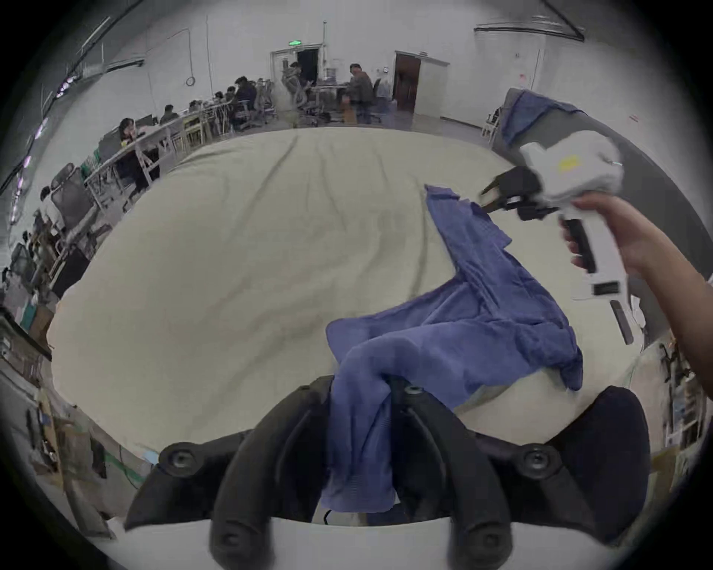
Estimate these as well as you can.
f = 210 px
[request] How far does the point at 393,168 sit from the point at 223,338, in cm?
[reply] 64.5 centimeters
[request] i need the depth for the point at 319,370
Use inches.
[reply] 9.5 inches
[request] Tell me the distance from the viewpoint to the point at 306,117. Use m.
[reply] 3.078 meters
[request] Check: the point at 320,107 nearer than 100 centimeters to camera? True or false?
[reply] False
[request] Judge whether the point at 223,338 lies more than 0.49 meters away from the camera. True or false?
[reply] False
